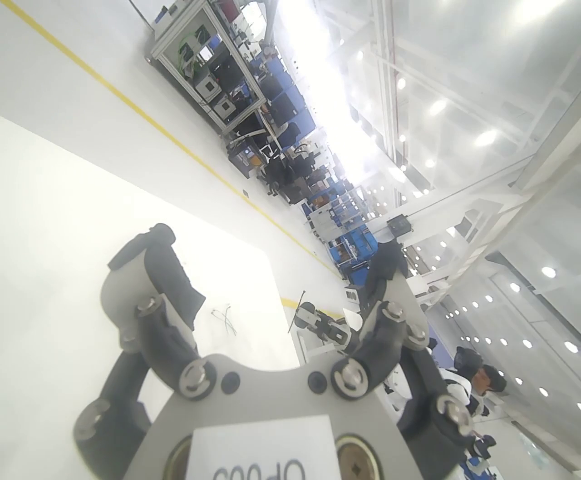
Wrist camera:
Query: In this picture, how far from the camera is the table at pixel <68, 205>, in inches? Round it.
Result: 14
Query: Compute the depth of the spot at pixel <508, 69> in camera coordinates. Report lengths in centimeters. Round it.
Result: 312
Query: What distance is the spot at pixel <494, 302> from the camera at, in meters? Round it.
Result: 5.28
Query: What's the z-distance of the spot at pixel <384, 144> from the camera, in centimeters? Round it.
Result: 587
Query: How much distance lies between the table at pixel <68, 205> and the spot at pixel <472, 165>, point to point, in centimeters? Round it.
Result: 659
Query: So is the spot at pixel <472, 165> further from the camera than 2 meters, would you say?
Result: Yes
